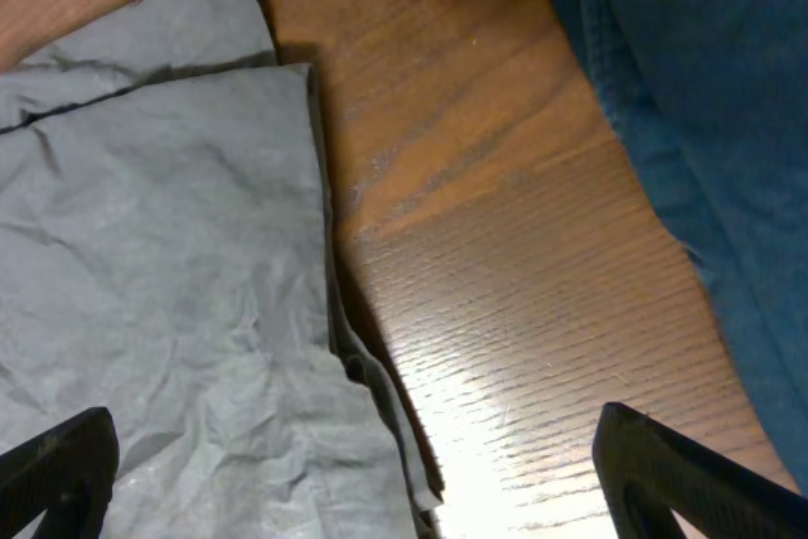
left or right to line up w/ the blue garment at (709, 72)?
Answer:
The answer is right.
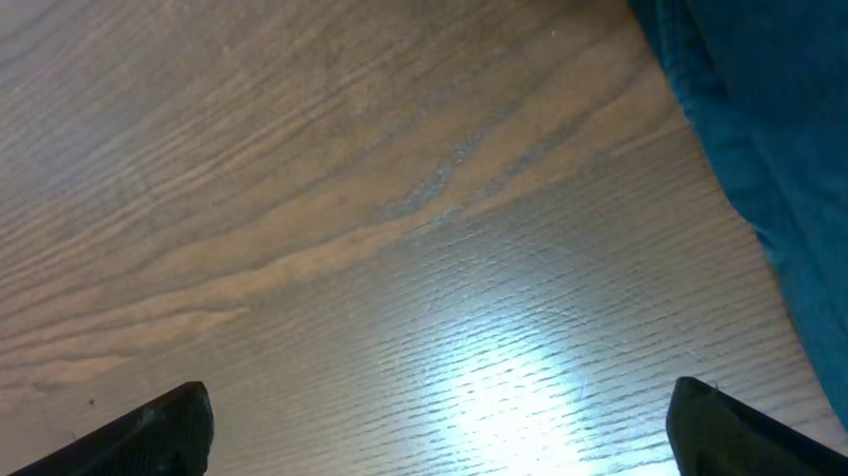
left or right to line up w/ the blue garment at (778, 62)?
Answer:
The answer is right.
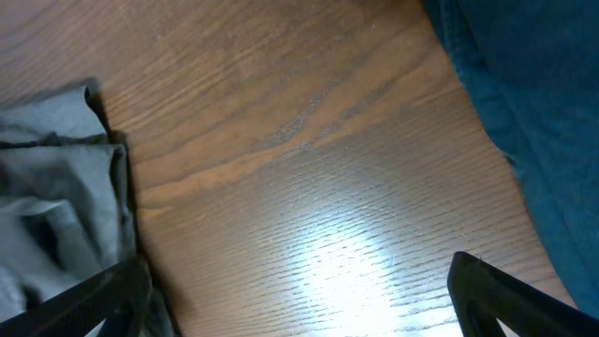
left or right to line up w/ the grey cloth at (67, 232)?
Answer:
The answer is left.
